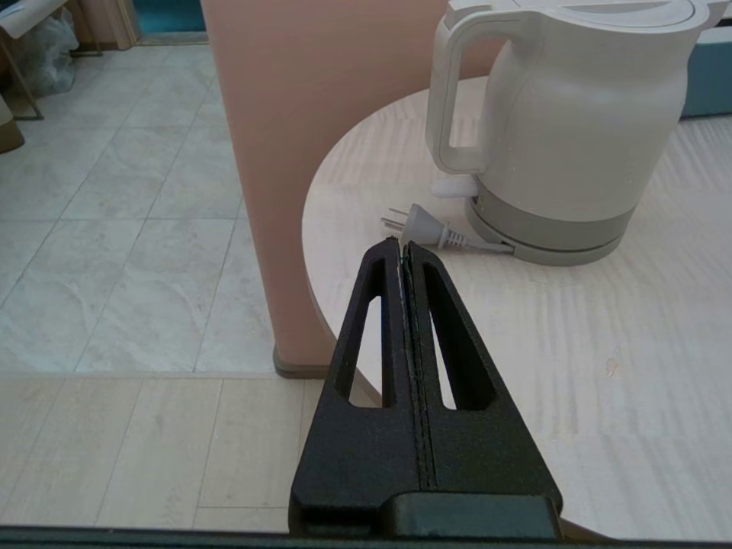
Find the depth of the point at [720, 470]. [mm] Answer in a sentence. In camera coordinates, the point at [720, 470] has a depth of 299 millimeters.
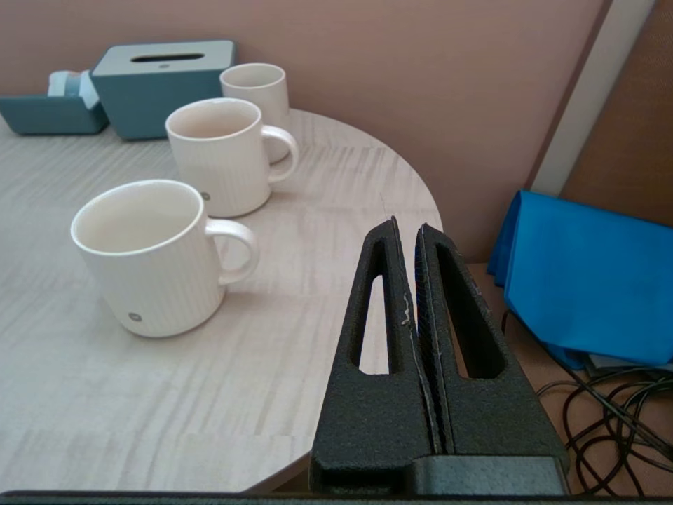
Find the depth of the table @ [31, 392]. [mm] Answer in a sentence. In camera coordinates, the table @ [31, 392] has a depth of 356 millimeters.
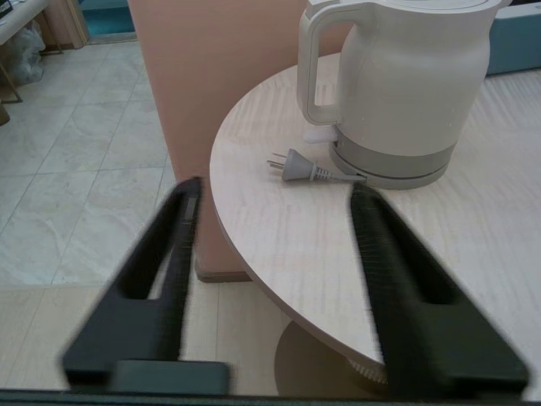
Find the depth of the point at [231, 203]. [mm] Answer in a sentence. In camera coordinates, the point at [231, 203] has a depth of 409 millimeters.
